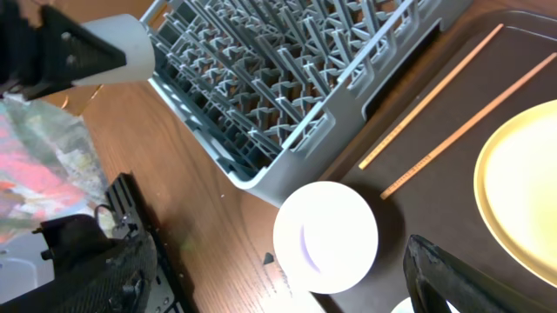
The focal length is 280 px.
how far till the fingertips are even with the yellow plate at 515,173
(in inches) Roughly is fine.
roughly 7 inches
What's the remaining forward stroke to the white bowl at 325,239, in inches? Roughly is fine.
roughly 8 inches
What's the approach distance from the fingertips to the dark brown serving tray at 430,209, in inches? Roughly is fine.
roughly 7 inches
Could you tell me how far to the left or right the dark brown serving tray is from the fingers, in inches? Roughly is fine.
right 7 inches
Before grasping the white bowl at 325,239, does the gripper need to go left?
no
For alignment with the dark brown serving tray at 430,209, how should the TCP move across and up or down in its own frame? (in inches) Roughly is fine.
right 7 inches / down 4 inches
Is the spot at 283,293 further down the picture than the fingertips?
yes
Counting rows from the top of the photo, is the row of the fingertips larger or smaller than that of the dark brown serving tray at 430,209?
larger
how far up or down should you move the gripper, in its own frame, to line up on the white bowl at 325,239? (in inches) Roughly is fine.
down 7 inches
